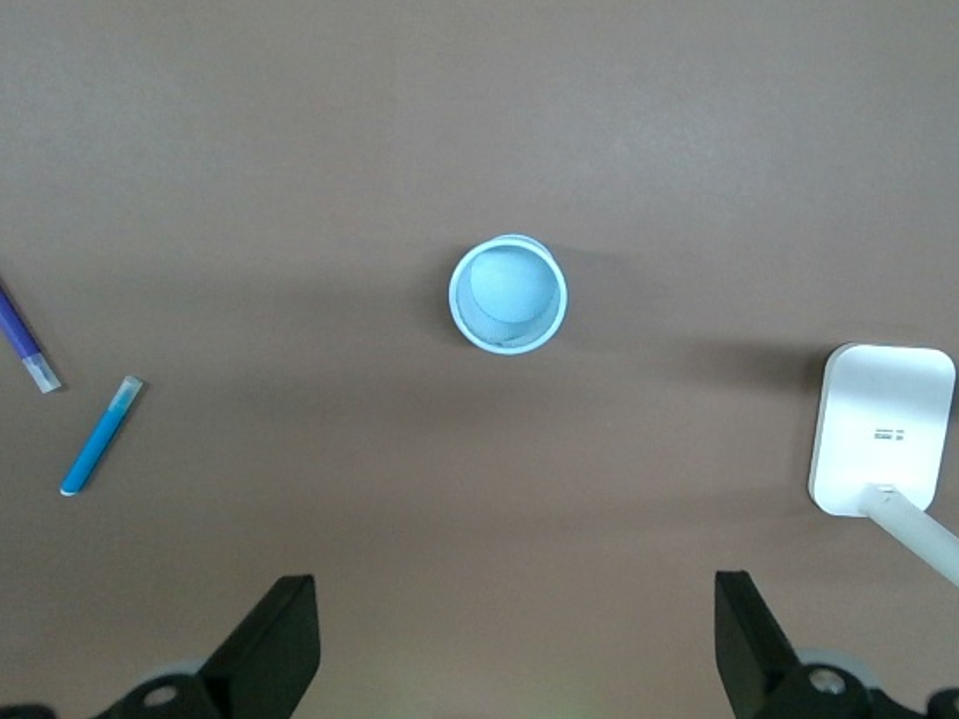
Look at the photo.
I want to know the distance between the gripper fingertips and the cup. Tell me briefly.
446 mm, roughly.

